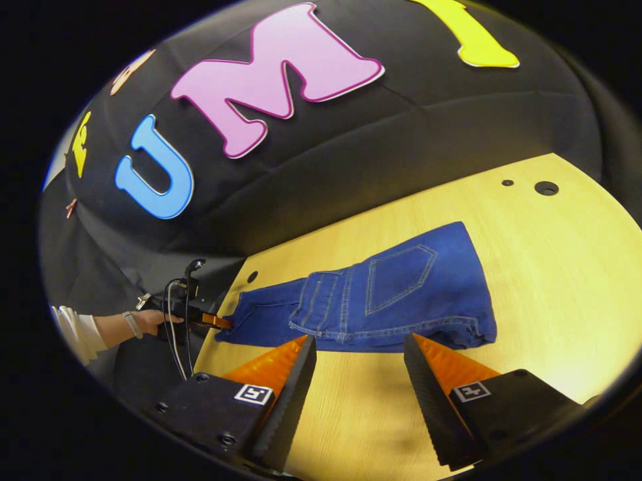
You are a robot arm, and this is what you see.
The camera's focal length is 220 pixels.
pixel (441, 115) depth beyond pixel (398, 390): 9.7 centimetres.
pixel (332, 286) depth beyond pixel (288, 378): 29.8 centimetres.
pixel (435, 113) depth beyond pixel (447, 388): 22.3 centimetres.
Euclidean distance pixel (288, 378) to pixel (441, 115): 46.2 centimetres.
